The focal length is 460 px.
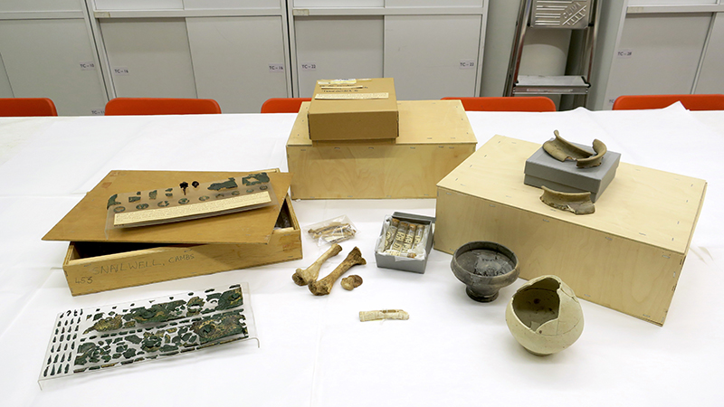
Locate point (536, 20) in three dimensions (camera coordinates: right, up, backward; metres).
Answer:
(1.10, 1.15, -2.88)

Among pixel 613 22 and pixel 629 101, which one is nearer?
pixel 629 101

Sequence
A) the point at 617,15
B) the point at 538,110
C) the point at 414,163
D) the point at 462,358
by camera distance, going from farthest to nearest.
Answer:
1. the point at 617,15
2. the point at 538,110
3. the point at 414,163
4. the point at 462,358

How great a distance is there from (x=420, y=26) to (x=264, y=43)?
1.04 metres

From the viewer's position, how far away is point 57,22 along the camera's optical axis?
3012mm

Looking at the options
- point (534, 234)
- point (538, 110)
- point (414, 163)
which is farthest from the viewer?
point (538, 110)

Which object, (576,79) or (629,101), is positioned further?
(576,79)

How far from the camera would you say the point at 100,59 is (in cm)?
312

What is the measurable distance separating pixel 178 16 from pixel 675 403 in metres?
3.21

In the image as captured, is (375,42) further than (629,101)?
Yes

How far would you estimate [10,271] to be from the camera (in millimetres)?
1127

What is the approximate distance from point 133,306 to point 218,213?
0.27m

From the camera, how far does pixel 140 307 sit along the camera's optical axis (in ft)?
3.16

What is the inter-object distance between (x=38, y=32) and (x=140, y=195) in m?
2.72

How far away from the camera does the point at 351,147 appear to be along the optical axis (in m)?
1.36

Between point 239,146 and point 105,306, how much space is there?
0.92 m

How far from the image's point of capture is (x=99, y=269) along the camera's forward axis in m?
1.03

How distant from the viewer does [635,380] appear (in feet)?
2.70

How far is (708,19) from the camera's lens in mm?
3033

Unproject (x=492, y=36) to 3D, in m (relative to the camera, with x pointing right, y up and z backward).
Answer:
(0.89, 1.14, -3.12)

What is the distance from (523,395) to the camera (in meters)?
0.80

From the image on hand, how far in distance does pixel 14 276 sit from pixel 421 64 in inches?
104

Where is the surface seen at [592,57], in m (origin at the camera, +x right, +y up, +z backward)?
(1.53, 0.97, -3.04)
